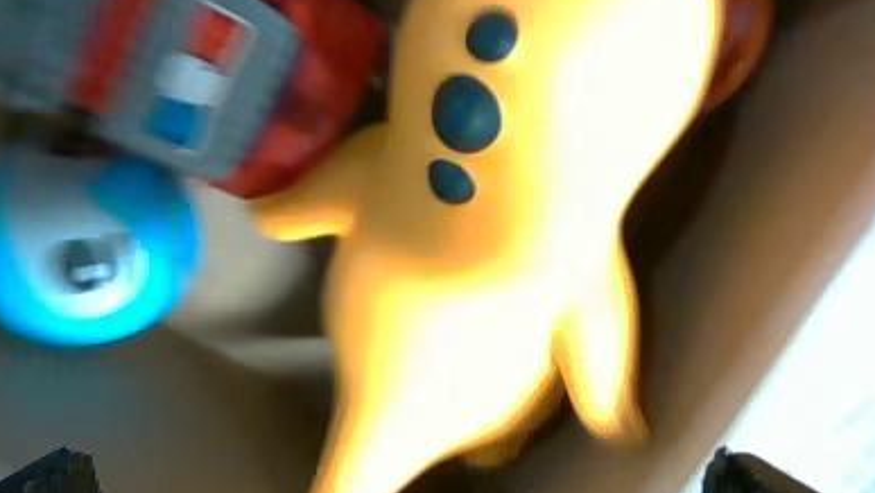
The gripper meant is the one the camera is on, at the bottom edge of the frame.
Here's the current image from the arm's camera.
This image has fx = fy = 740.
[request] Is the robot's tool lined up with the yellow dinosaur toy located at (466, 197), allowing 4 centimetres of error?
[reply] yes
